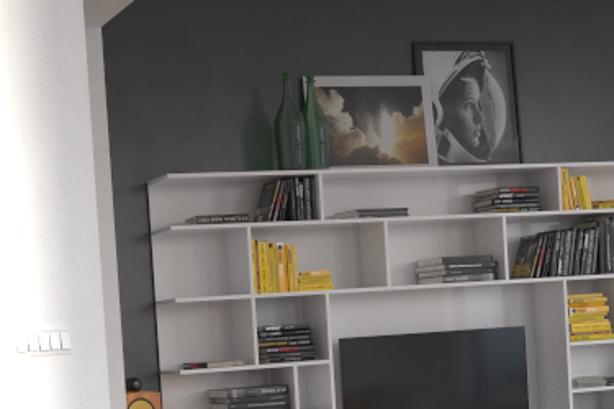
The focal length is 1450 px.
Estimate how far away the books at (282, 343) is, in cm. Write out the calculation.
Endpoints: (258, 344), (313, 341)
Real size ≈ 27.6 cm
Size in the image = √((313 - 258)² + (344 - 341)²) = 55 px
Distance = focal length · real size / size in the image = 1450 · 27.6 / 55 = 727.6 cm
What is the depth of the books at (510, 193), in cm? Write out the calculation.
Endpoints: (474, 194), (539, 191)
Real size ≈ 34.3 cm
Size in the image = √((539 - 474)² + (194 - 191)²) = 65 px
Distance = focal length · real size / size in the image = 1450 · 34.3 / 65 = 765.2 cm
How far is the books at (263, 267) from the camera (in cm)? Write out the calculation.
Endpoints: (262, 242), (263, 293)
Real size ≈ 25.6 cm
Size in the image = √((263 - 262)² + (293 - 242)²) = 51 px
Distance = focal length · real size / size in the image = 1450 · 25.6 / 51 = 727.8 cm
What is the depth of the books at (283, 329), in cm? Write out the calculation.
Endpoints: (257, 331), (310, 328)
Real size ≈ 27.2 cm
Size in the image = √((310 - 257)² + (331 - 328)²) = 53 px
Distance = focal length · real size / size in the image = 1450 · 27.2 / 53 = 744.2 cm
